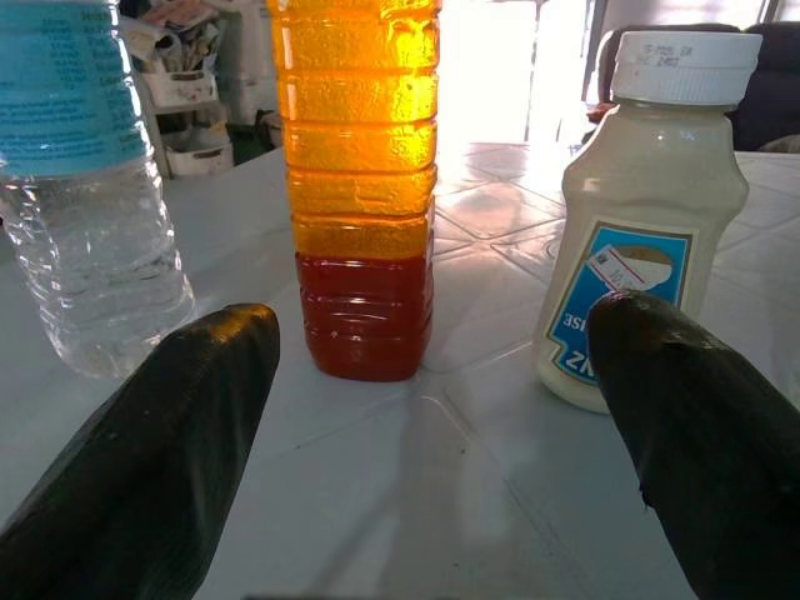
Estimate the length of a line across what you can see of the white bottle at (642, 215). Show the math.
Real span ≈ 13.3 cm
Edges: (566, 400), (719, 32)
Span in the image = √((719 - 566)² + (400 - 32)²) = 399 px
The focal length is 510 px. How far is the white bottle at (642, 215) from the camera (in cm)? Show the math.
Depth = focal length · real span / span in the image = 510 · 13.3 / 399 = 17.0 cm
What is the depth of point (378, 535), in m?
0.16
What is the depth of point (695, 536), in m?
0.07
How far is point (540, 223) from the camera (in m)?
0.42
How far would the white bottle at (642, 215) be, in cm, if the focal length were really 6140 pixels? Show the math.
Depth = focal length · real span / span in the image = 6140 · 13.3 / 399 = 204.7 cm
